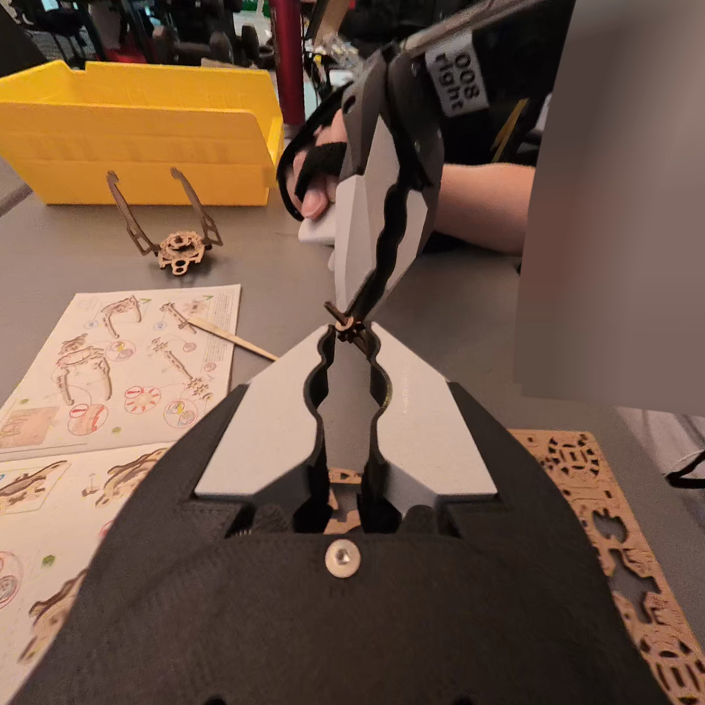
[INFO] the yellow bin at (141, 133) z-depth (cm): 30.8
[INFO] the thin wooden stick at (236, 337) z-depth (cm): 23.9
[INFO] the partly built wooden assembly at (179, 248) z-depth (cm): 29.7
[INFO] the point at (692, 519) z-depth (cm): 17.5
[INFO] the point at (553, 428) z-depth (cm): 20.8
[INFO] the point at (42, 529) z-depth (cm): 14.2
